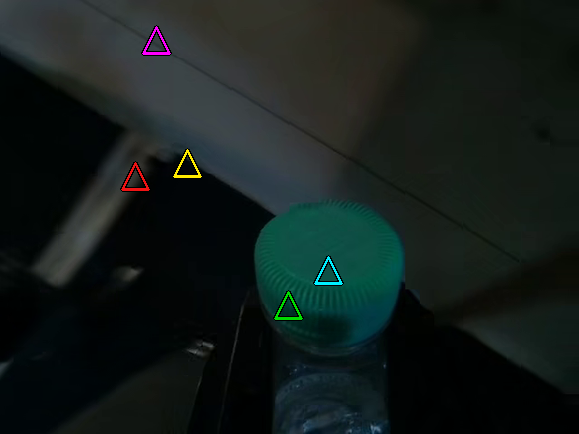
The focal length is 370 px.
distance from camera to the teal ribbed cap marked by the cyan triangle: 2.5 in
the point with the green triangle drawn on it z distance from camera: 2.4 in
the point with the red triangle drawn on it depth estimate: 26.5 in
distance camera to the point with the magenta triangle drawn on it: 29.0 in
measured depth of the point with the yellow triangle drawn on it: 27.0 in
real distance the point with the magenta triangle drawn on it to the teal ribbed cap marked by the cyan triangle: 32.0 in
